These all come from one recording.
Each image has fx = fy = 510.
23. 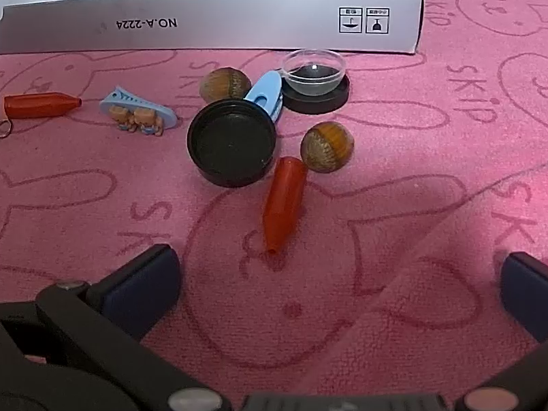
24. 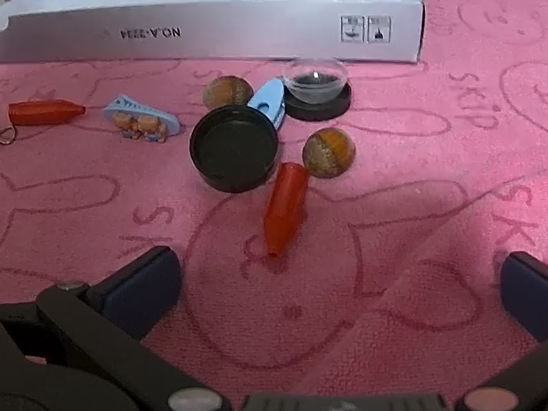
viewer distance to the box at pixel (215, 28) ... 26.7 centimetres
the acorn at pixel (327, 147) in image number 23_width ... 2.1 centimetres
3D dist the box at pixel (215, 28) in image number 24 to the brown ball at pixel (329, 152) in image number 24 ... 11.7 centimetres
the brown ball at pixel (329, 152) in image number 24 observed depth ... 19.3 centimetres
